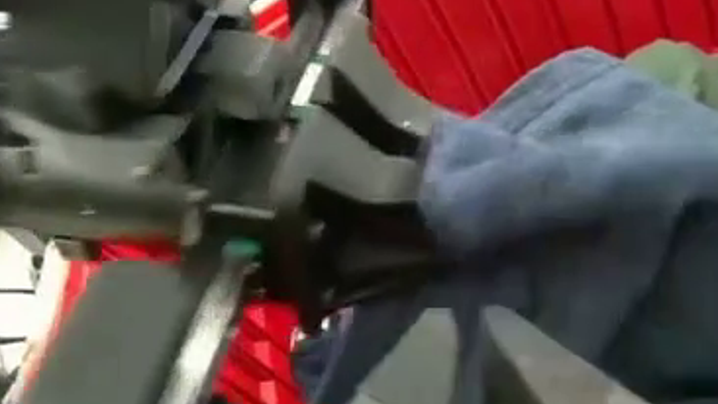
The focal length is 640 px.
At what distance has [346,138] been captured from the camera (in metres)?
0.155

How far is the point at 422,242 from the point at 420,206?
0.011m

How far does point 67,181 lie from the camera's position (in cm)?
13.4

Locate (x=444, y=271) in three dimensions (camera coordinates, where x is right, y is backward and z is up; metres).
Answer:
(0.023, -0.170, -0.019)

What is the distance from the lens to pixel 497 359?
0.287 feet

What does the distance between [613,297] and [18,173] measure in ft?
0.470

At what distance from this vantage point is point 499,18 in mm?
382

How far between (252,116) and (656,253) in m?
0.108

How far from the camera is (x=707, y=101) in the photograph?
0.947 feet

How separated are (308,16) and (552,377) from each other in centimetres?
14.6

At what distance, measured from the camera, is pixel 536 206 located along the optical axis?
15.6 centimetres

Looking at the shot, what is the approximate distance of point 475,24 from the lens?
0.380 metres

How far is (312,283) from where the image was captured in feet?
0.502

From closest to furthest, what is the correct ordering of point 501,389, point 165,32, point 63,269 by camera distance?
point 501,389
point 165,32
point 63,269

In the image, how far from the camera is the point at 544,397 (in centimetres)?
6.9

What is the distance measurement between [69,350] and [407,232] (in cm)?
8.3

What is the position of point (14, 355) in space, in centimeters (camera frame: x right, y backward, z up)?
(-29.6, -55.6, -13.4)

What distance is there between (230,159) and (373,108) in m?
0.041

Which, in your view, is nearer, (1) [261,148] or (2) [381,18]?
(1) [261,148]

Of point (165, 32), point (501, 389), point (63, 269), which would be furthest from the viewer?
point (63, 269)

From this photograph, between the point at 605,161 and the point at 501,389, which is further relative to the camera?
the point at 605,161

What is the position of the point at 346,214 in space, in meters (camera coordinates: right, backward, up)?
(-0.003, -0.158, -0.003)
